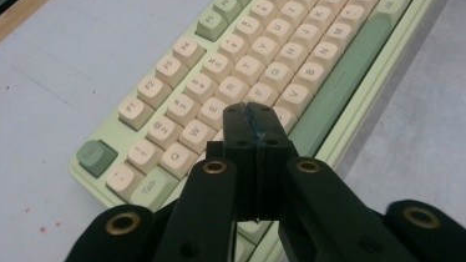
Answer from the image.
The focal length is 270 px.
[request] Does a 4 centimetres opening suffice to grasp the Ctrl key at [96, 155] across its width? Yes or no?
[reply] yes
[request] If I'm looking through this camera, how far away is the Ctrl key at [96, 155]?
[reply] Around 16.4 centimetres.
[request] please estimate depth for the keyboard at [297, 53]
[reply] 17.6 centimetres or so.
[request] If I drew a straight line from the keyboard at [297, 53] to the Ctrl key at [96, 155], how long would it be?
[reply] They're about 14.2 centimetres apart.
